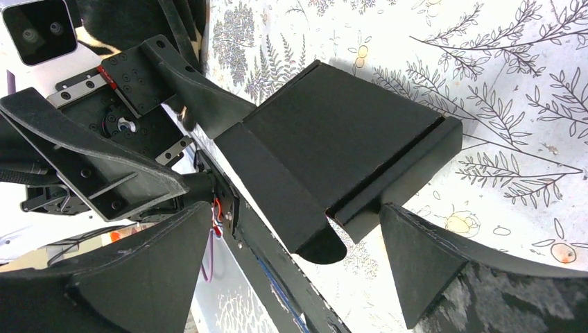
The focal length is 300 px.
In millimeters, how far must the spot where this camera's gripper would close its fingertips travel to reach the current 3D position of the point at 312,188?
14

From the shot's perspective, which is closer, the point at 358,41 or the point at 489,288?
the point at 489,288

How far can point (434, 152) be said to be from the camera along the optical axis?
15.0 centimetres

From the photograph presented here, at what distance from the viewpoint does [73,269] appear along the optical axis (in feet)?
0.210

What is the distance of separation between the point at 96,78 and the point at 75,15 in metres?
0.046

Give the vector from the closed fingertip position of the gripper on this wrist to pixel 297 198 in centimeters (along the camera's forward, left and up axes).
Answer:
(0.7, -0.1, 0.4)

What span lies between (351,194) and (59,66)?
243mm

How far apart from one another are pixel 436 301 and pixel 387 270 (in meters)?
0.145

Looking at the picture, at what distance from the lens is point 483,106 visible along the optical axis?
15.8 cm

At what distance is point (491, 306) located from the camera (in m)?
0.064

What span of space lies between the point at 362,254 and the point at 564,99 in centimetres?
16.7

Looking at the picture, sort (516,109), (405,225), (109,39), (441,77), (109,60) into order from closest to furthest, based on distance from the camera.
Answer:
(405,225) < (516,109) < (441,77) < (109,60) < (109,39)

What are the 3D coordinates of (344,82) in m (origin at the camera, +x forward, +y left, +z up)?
(0.202, -0.032, 0.059)

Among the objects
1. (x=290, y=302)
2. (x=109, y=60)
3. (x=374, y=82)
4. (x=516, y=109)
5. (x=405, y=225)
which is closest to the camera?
(x=405, y=225)

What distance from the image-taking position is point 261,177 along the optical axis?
178 millimetres

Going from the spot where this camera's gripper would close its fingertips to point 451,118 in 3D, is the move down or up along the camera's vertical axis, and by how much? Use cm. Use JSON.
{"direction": "up", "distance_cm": 4.4}

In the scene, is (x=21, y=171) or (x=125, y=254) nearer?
(x=125, y=254)

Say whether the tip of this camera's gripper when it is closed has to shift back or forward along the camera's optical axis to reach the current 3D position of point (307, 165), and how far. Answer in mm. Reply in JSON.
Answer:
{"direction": "forward", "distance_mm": 18}

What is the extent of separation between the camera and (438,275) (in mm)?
88

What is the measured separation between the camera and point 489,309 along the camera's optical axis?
65 millimetres

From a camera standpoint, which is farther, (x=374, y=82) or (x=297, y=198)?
(x=374, y=82)

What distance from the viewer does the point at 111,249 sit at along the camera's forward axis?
85mm

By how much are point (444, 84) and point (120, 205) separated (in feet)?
0.757

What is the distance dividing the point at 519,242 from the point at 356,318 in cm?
16.0

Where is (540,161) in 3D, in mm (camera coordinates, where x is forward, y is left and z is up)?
(140, -115, 4)

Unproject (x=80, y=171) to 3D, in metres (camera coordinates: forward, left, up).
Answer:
(0.203, 0.148, -0.001)

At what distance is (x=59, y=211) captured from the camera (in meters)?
0.339
